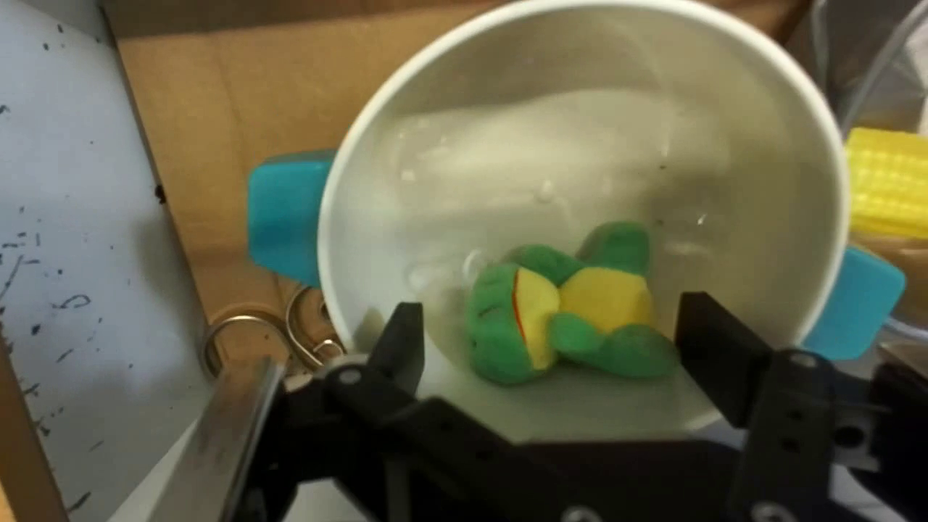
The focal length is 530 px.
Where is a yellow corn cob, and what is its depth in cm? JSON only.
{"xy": [887, 154], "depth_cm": 15.4}
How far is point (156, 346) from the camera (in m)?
0.18
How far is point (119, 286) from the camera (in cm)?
16.4
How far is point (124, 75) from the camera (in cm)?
17.3
